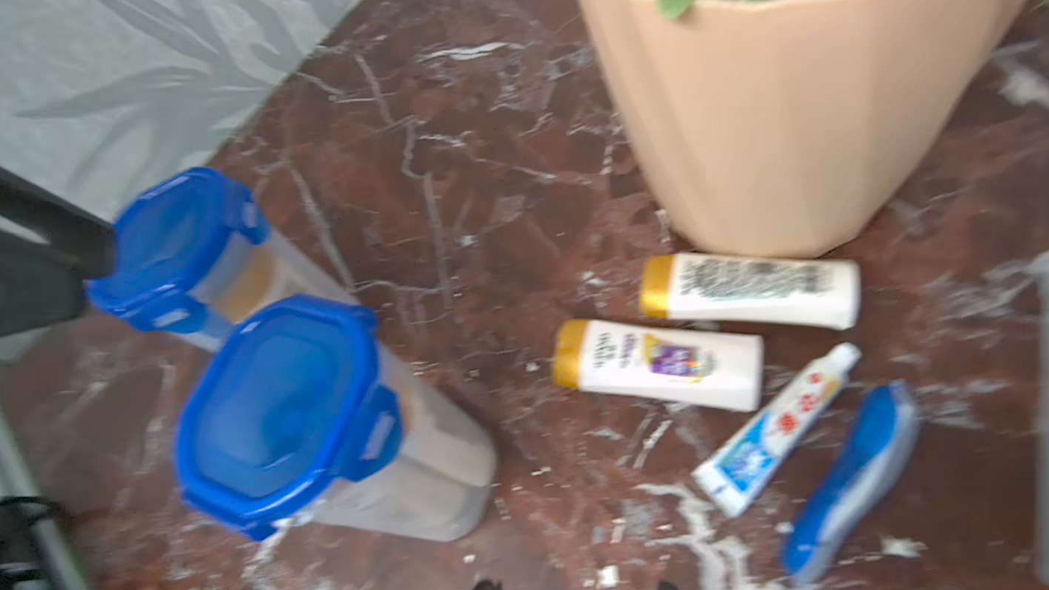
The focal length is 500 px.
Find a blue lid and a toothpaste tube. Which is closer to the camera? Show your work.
Blue lid: pixel (292, 414), depth ≈ 18.9 cm
Toothpaste tube: pixel (733, 476), depth ≈ 26.9 cm
Comparison: 18.9 < 26.9
Closer to the camera: blue lid
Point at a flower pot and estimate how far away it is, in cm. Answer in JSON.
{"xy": [788, 102], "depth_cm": 19.2}
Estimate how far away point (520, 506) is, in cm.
29.9
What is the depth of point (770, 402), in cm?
28.7
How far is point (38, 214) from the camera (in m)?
0.140
